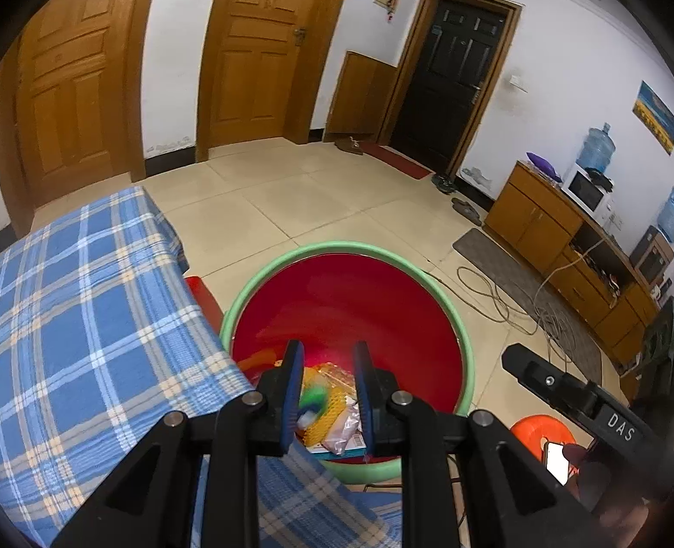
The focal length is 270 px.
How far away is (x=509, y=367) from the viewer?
12.7 centimetres

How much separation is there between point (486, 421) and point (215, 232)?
46.36 inches

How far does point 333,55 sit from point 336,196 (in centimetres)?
126.1

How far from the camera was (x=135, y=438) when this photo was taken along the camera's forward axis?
0.10 m

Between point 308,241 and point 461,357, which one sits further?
point 308,241

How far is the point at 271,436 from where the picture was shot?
0.207ft

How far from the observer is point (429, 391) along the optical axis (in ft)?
0.88

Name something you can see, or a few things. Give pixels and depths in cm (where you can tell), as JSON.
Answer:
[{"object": "yellow foam net", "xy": [331, 405]}, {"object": "red bin", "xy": [347, 306], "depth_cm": 35.7}, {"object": "worktop", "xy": [76, 318]}, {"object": "crumpled clear wrapper", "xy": [345, 431]}]

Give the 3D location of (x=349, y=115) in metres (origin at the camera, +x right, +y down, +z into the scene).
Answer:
(0.117, -1.468, 2.144)

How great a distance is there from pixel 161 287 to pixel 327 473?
0.618 ft

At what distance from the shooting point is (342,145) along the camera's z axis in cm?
213.7

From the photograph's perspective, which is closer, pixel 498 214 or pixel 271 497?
pixel 271 497

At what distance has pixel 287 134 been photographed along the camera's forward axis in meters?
2.05

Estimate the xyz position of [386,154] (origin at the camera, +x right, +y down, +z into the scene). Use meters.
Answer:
(0.488, -1.169, 2.379)

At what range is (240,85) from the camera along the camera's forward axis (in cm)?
146.5

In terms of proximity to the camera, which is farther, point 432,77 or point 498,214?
point 432,77

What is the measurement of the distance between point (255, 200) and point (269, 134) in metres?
1.07

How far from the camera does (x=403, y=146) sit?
2.54m
